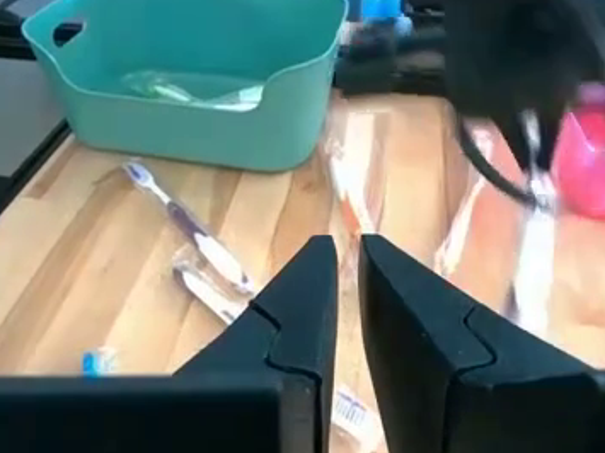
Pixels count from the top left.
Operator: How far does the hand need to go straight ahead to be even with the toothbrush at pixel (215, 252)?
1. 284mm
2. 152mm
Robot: 1
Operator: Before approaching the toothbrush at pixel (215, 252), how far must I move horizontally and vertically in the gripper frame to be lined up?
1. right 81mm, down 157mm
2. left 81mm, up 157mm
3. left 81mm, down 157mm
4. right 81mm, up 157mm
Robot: 3
